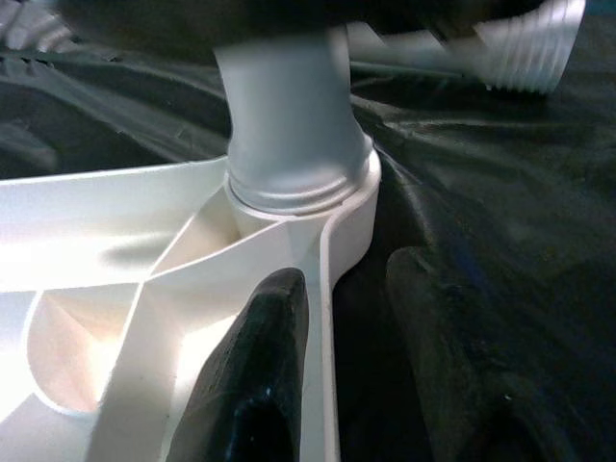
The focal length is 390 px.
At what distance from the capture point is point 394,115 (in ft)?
0.835

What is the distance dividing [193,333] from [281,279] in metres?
0.086

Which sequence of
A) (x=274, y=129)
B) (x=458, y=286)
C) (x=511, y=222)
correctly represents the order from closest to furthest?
(x=458, y=286)
(x=274, y=129)
(x=511, y=222)

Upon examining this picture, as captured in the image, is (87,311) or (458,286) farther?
(87,311)

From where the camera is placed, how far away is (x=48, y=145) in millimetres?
282

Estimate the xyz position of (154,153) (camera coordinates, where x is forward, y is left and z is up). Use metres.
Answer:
(0.262, 0.109, 0.053)

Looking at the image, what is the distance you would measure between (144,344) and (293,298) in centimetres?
8.3

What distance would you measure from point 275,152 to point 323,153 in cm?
1.8

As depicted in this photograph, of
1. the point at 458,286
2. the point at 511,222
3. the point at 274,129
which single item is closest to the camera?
the point at 458,286

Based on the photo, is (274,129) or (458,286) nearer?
(458,286)

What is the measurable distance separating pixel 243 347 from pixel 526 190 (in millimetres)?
186

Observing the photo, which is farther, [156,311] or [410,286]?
[156,311]

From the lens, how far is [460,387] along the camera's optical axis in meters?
0.060

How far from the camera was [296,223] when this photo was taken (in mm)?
142

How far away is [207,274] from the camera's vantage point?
0.472 feet

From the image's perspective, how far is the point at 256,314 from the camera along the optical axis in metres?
0.072

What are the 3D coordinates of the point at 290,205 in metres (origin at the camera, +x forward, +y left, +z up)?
(0.146, 0.009, 0.010)

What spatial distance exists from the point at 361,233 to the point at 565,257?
0.091 meters

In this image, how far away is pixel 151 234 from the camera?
0.649 feet

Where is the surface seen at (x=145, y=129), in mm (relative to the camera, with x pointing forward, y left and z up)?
(281, 124, 75)

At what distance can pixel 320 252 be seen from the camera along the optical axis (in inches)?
5.40

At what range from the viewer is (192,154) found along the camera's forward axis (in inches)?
10.05

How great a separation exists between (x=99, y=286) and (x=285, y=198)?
7.7cm
